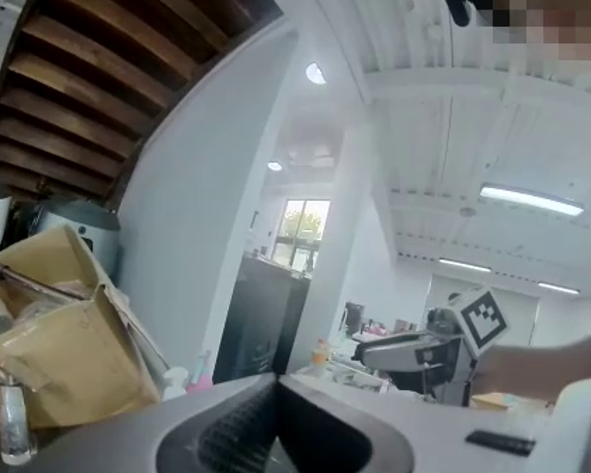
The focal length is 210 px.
What distance separates pixel 108,254 from the camera? Give it in inches.
Approx. 39.9 in

Could you work out the distance between pixel 108,254 and pixel 357,195? Give it in inches.
Approx. 68.4 in

Where along the depth axis is pixel 208,160, counting from the camera? Give it in inches.
Approx. 42.7 in

Checking: how far is pixel 96,313 from pixel 152,250? Give it in inches.
Approx. 41.9 in

